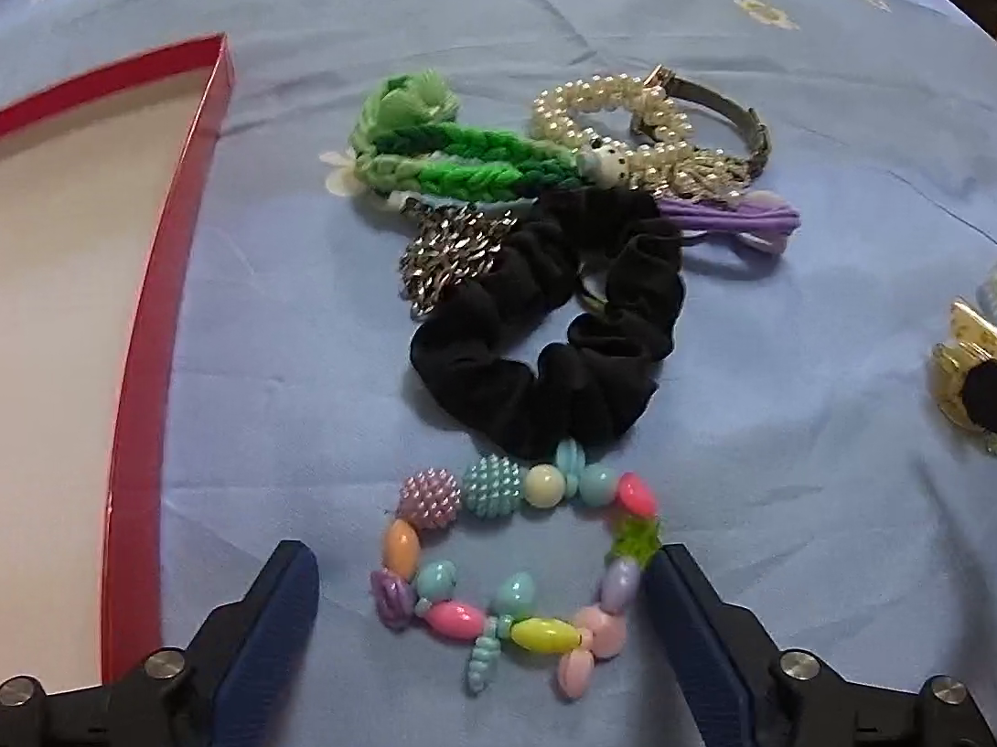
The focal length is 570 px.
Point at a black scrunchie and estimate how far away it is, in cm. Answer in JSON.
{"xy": [592, 388], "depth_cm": 12.5}
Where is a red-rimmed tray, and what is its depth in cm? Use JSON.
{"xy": [58, 293], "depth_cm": 15.4}
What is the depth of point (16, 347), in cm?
14.2
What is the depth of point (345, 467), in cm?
12.9
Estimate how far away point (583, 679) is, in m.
0.104
